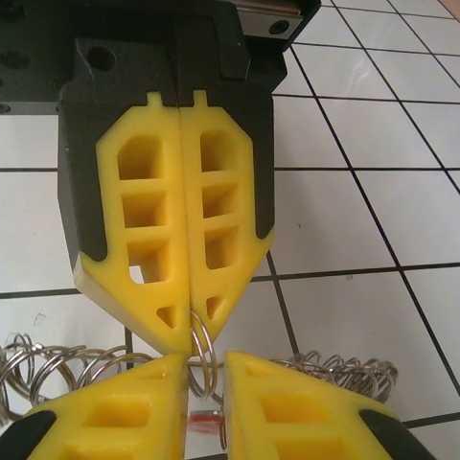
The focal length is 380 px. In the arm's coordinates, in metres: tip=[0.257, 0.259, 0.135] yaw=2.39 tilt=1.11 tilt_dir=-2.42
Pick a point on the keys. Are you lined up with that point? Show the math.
Keys: pixel (201, 420)
Where the gripper would land if it went straight down: (157, 444)
Gap right in the picture ≈ 0.023 m
Gap up in the picture ≈ 0.012 m
Picture right, in the arm's axes = (cos(yaw), sin(yaw)) = (cos(2.39), sin(2.39)) = (-0.731, 0.683)
Picture up, in the arm's axes = (-sin(yaw), cos(yaw)) = (-0.683, -0.731)
Move = gap right × picture right + gap up × picture up = 0.023 × (-0.731, 0.683) + 0.012 × (-0.683, -0.731) = (-0.025, 0.007) m
New position = tip + move = (0.257, 0.259) + (-0.025, 0.007) = (0.232, 0.266) m
Length of the move = √((-0.025)² + 0.007²) = 0.026 m
Lined up (within 0.02 m)? 0.026 ≥ 0.02, so no
